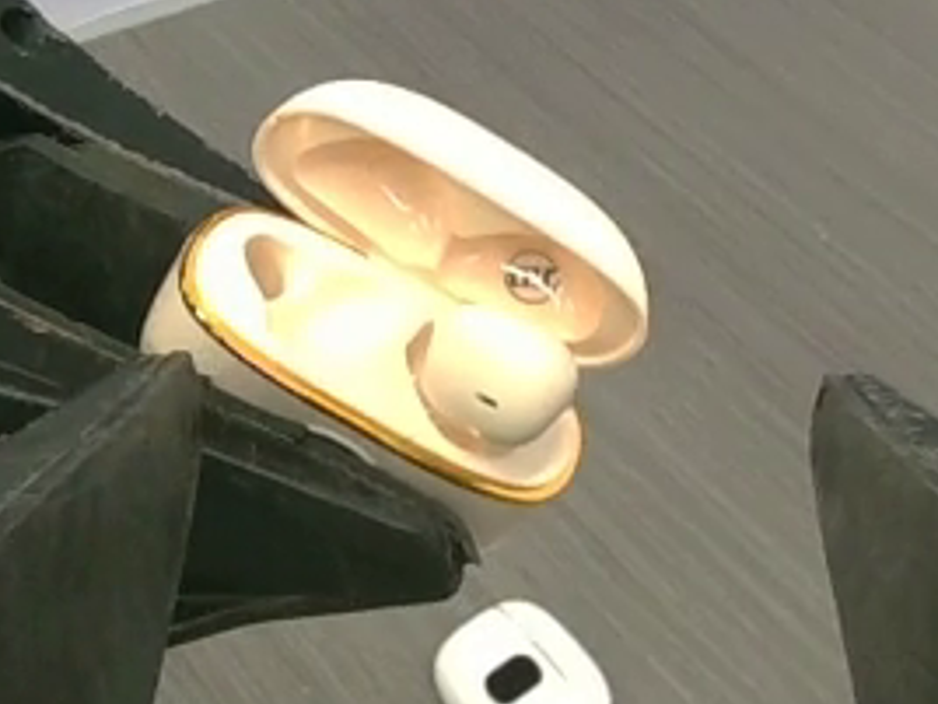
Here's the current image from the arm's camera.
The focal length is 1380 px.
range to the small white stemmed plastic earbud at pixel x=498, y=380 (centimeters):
16
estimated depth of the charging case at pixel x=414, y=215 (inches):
7
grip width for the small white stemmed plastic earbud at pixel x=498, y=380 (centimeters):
2
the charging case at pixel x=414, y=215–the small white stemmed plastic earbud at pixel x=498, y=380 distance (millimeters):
25
